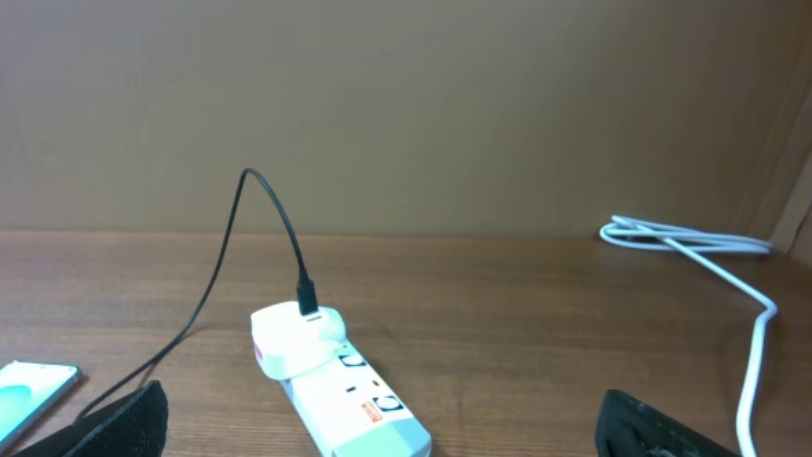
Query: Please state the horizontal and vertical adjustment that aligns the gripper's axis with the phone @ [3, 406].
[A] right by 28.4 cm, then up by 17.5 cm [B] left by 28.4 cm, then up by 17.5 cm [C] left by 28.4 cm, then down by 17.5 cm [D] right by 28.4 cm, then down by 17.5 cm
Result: C
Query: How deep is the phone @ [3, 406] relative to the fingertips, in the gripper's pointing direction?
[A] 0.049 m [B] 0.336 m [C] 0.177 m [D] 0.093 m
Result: C
